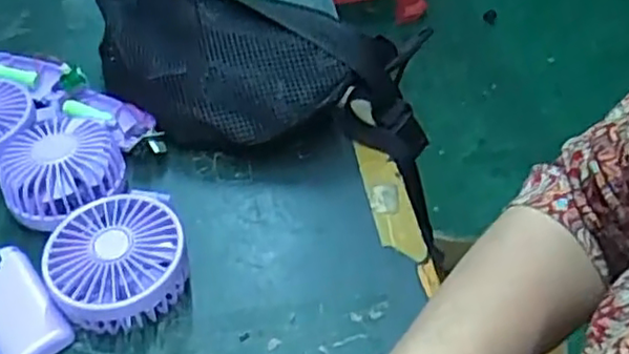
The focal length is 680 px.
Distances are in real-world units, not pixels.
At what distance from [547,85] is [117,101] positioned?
1.540 metres

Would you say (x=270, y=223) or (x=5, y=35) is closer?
(x=270, y=223)

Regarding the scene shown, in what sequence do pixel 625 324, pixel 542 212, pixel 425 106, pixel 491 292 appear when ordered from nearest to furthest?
pixel 625 324 < pixel 491 292 < pixel 542 212 < pixel 425 106

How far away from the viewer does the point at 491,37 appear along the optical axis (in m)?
1.937

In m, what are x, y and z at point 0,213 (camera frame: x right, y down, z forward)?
(-0.254, 0.030, 0.541)

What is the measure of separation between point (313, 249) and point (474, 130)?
1330mm

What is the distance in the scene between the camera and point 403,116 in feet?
1.832

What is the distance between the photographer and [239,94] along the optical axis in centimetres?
51.0

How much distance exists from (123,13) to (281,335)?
317 millimetres

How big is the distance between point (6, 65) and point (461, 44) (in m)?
1.453

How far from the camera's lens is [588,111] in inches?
74.16

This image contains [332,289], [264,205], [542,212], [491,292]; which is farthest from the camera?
[264,205]

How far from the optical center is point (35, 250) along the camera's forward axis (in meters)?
0.544

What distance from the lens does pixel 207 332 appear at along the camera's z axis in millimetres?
429

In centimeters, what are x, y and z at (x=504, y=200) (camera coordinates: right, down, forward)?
(41.0, 4.9, 152.1)

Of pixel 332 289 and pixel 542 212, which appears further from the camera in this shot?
pixel 332 289

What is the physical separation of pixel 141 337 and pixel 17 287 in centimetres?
9.5

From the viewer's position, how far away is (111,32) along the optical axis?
0.569m

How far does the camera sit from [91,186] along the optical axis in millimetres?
481

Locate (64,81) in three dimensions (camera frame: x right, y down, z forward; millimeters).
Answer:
(-220, -84, 588)

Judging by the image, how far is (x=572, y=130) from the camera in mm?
1848

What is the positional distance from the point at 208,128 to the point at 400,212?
6.19 inches
